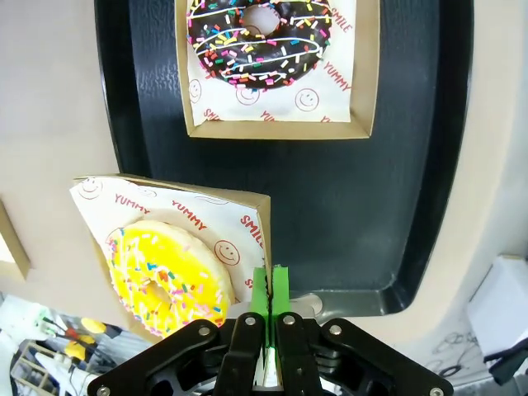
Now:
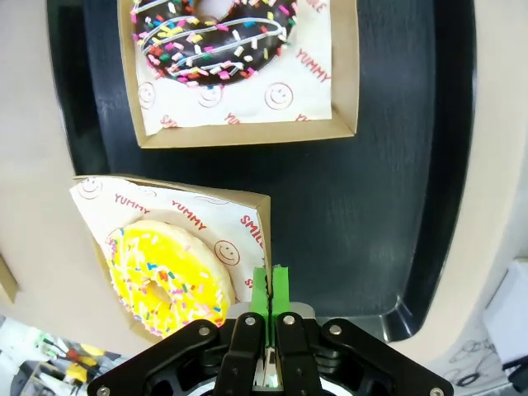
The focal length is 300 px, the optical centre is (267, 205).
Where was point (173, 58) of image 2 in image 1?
[228, 63]
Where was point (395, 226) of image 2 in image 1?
[393, 213]
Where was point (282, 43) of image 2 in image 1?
[318, 59]
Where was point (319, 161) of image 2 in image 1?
[335, 155]
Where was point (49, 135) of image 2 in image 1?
[84, 118]
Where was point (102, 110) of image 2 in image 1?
[144, 99]
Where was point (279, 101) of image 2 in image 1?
[307, 103]
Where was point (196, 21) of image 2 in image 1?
[247, 32]
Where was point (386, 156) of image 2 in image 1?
[390, 154]
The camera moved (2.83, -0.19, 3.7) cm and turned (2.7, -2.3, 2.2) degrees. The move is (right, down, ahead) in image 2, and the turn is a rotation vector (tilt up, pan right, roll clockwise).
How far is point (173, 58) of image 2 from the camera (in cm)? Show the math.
Match in image 1: (228, 63)
Lens distortion: too large to triangulate
Estimated depth ≈ 14.0 cm
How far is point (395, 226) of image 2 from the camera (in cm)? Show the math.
Match in image 1: (393, 213)
Lens distortion: too large to triangulate
Estimated depth ≈ 22.2 cm
